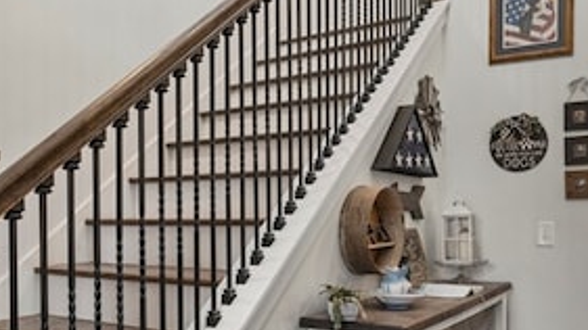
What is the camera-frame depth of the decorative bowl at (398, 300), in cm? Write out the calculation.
Edge pixels: (375, 299), (420, 300)
Physical size across the line of sight ≈ 15.8 cm
Apparent size = sqrt((420 - 375)^2 + (300 - 299)^2) = 45 px
Focal length ≈ 640 px
Distance from the camera = focal length * physical size / apparent size = 640 * 15.8 / 45 = 224.7 cm
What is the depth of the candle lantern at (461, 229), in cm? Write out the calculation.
Edge pixels: (458, 200), (460, 267)
Physical size across the line of sight ≈ 32.9 cm
Apparent size = sqrt((460 - 458)^2 + (267 - 200)^2) = 67 px
Distance from the camera = focal length * physical size / apparent size = 640 * 32.9 / 67 = 314.3 cm
